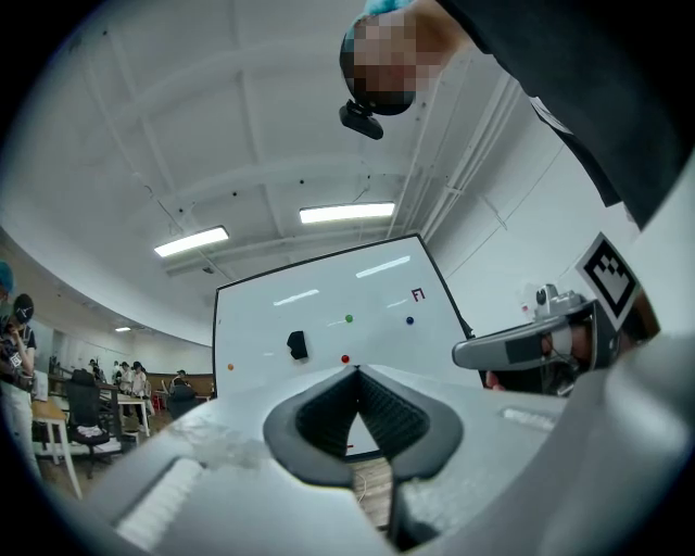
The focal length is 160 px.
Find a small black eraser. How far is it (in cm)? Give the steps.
Position in the image: (298, 343)
Opposite edges: (293, 331), (299, 360)
Apparent span = √((299 - 293)² + (360 - 331)²) = 30 px
True span ≈ 11.7 cm
Depth = focal length · true span / apparent span = 160 · 11.7 / 30 = 62.4 cm
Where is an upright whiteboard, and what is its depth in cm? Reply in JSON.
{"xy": [325, 316], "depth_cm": 69.0}
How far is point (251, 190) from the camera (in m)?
2.140
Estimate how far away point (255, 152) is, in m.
1.684
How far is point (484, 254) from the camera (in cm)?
201.0
